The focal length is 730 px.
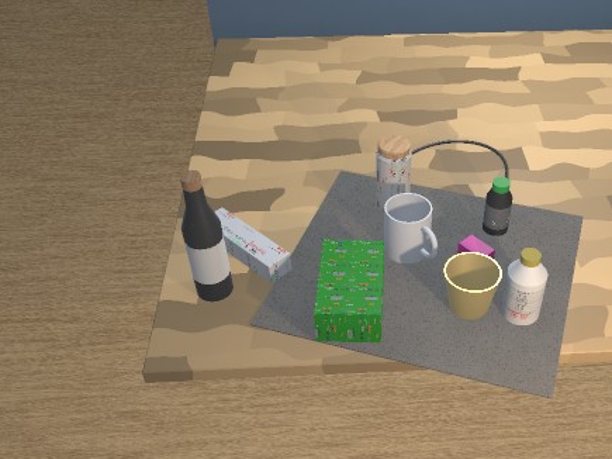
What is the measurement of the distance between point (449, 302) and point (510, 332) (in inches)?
4.19

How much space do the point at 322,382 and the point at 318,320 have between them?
104.6cm

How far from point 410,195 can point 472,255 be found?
165 mm

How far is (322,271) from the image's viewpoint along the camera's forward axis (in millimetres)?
1142

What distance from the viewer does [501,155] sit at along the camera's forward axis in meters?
1.442

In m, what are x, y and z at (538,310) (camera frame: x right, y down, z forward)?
(0.361, 0.126, 1.098)

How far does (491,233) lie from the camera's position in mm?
1270

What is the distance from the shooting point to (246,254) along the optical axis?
123.2 cm

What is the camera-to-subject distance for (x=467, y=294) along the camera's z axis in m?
1.077

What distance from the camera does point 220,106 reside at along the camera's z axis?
166.1 centimetres

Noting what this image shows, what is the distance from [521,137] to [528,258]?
0.531m

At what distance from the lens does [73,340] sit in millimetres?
2283

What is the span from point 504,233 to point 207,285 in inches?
20.68

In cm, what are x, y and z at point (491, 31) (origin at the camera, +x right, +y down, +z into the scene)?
(48.1, -51.3, 186.6)

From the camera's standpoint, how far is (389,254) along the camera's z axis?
1.244 metres

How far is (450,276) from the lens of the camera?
113.8cm

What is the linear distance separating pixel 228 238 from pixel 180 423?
94.6cm

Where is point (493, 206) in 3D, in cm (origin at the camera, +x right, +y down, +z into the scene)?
(32.3, -4.1, 123.3)
